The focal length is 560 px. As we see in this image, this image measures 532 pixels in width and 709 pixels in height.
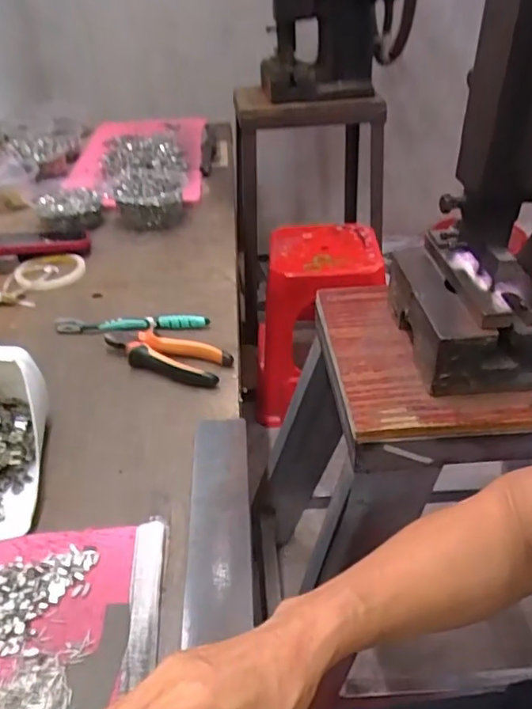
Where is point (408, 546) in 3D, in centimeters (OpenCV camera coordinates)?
(9.7, 13.1, 38.0)

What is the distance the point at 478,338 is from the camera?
58.6 cm

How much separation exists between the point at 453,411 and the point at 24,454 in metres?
0.428

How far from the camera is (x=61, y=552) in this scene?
42.5 cm

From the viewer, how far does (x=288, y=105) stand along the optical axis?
4.979ft

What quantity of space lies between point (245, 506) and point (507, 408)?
31.9 centimetres

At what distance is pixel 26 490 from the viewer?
0.476 meters

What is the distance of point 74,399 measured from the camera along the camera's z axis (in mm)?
584

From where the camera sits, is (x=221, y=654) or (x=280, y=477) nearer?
(x=221, y=654)

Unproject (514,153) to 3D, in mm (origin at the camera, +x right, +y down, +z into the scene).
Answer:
(233, -188, 524)

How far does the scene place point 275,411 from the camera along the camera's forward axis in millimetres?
1528

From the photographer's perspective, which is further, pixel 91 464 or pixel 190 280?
pixel 190 280

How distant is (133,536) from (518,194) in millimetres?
477

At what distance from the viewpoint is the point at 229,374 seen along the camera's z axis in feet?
2.004

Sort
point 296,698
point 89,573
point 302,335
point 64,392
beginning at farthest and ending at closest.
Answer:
point 302,335 > point 64,392 > point 89,573 > point 296,698

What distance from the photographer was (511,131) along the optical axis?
0.514m

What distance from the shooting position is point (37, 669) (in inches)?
14.07

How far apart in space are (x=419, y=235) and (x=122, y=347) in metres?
1.893

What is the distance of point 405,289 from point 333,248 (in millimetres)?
802

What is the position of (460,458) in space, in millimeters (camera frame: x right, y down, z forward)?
(214, 115, 617)

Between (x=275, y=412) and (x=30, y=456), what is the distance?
1.062 metres

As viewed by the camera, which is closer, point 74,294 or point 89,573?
point 89,573

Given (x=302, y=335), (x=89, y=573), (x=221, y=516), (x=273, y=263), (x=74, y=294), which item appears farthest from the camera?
(x=302, y=335)
